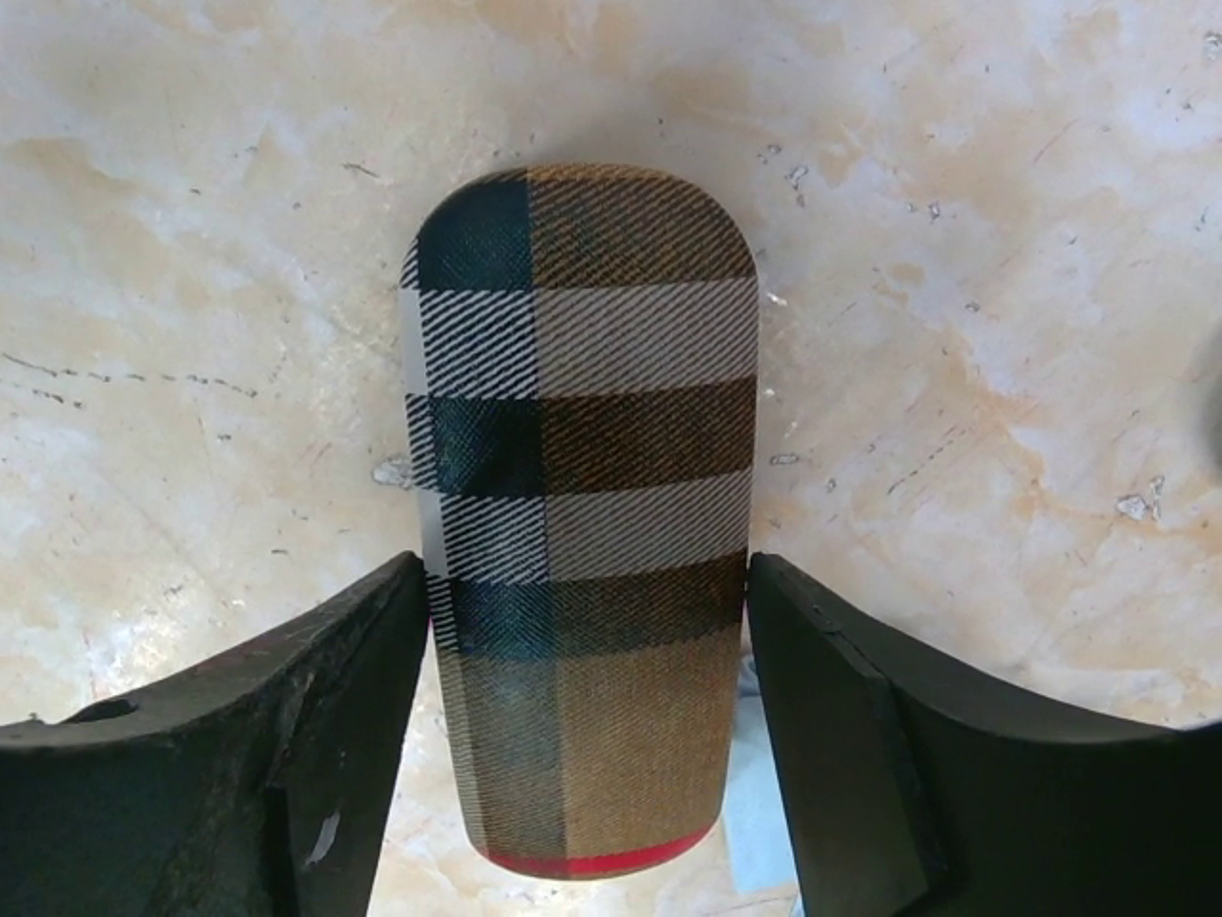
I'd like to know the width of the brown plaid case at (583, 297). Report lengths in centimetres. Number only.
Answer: 5.8
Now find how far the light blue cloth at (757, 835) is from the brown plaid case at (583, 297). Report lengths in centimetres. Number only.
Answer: 16.2
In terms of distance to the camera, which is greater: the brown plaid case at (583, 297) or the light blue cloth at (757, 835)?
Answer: light blue cloth
